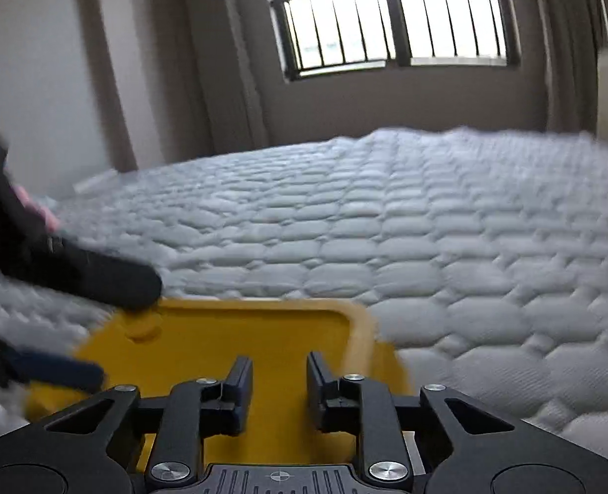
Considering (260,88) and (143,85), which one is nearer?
(143,85)

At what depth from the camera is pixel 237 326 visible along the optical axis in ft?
0.626

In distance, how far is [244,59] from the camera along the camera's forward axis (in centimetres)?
194.6

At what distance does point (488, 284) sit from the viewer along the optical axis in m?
0.324

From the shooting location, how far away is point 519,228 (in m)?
0.424

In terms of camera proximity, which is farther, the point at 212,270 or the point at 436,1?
the point at 436,1

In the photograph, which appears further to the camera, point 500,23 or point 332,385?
point 500,23

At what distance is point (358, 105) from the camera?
76.91 inches

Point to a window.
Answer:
(392,13)

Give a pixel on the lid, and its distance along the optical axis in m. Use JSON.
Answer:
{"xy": [228, 339], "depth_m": 0.184}

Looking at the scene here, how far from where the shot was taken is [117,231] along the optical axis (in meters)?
0.690

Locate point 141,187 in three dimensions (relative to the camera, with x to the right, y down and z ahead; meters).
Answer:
(-0.519, -0.200, 1.108)

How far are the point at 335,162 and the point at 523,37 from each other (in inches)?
61.62

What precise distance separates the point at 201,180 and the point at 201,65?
140.9 cm

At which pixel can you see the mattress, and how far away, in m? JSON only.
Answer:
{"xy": [427, 245], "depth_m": 0.420}

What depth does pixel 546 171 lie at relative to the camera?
2.120 ft

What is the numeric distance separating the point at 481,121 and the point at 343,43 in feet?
2.897

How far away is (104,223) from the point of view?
30.62 inches

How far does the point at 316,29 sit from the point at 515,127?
1.246m

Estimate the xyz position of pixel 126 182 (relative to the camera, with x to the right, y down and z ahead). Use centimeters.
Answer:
(-65.5, -25.0, 126.1)
